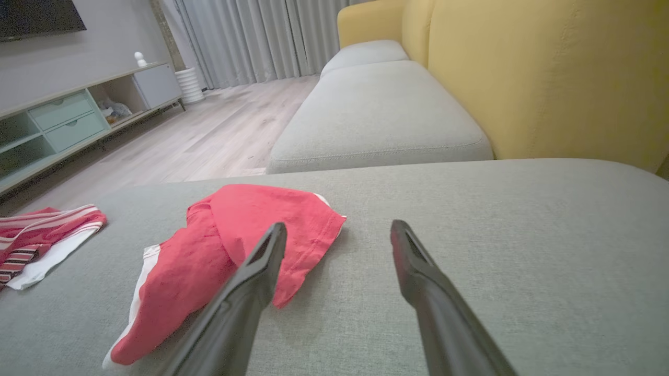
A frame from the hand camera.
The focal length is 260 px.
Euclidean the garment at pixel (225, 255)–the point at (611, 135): 65.6 cm
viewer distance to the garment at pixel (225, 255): 24.2 cm
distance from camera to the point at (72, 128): 173.8 cm
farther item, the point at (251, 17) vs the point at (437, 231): The point at (251, 17)
